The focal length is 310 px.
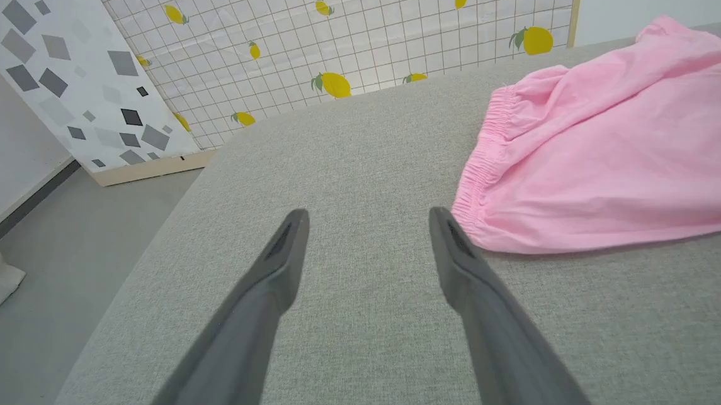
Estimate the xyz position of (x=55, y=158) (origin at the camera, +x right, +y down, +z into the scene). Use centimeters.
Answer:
(-155.9, -22.2, 147.9)

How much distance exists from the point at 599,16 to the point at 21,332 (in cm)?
200.1

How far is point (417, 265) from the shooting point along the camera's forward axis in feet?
0.698

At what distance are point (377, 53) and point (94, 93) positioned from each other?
3.179ft

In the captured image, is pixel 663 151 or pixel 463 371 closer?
pixel 463 371

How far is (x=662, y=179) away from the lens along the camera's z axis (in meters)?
0.180

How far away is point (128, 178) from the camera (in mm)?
1267

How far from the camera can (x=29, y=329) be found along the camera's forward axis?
2.695 feet

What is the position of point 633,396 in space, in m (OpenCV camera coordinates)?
(0.130, 0.093, 0.143)

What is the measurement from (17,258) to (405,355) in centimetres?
164.7

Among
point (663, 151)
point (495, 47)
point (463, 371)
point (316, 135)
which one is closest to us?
point (463, 371)

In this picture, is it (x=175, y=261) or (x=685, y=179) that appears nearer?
(x=685, y=179)

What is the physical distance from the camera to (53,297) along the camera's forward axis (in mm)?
890

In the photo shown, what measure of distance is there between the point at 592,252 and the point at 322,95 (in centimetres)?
91.0

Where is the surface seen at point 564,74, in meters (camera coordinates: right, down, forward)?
(0.178, -0.113, 0.265)

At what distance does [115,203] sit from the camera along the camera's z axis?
3.955ft

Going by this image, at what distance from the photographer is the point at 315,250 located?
0.808 ft

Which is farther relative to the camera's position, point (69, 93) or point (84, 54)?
point (69, 93)

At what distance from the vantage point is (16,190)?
1.305 m

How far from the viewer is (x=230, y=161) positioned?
41.4 cm

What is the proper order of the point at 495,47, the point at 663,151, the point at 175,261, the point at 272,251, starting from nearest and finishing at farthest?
the point at 272,251 < the point at 663,151 < the point at 175,261 < the point at 495,47

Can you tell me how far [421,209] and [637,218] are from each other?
13.4 cm

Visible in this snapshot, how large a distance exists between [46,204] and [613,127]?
6.744 ft
